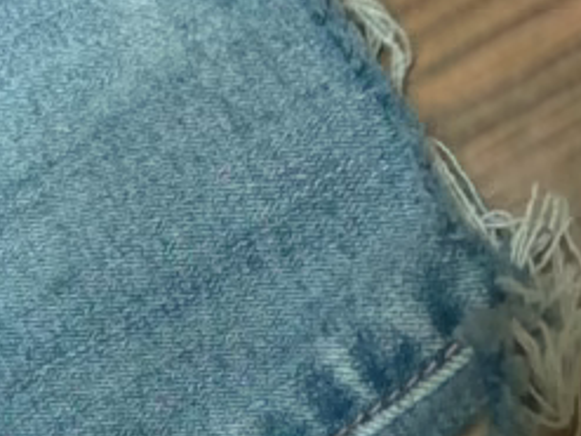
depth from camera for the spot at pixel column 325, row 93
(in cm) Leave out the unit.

10.8

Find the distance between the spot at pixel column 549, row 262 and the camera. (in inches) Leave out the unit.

3.7

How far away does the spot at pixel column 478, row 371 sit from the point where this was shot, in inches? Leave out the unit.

3.7

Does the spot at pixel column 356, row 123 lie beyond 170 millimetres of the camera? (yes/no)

no

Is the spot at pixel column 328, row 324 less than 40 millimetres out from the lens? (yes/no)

no

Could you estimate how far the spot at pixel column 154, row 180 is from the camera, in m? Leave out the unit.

0.111

